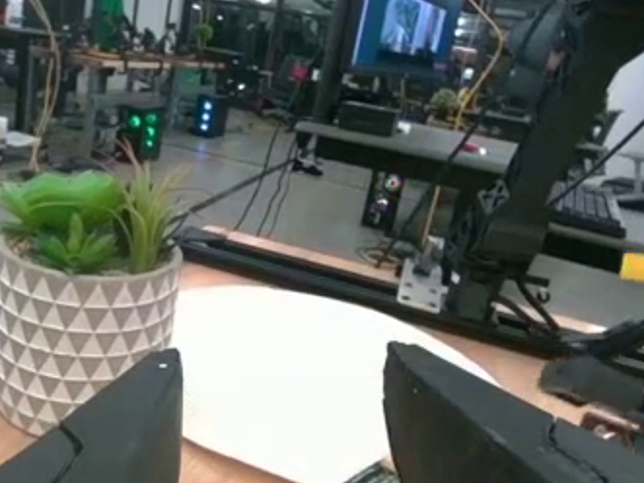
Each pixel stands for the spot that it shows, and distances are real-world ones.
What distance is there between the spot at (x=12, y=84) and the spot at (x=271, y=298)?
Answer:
roughly 15.0 ft
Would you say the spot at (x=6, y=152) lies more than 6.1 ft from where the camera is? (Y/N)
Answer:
Y
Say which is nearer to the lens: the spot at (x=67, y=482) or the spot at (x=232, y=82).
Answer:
the spot at (x=67, y=482)
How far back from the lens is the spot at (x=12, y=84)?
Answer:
roughly 14.8 ft
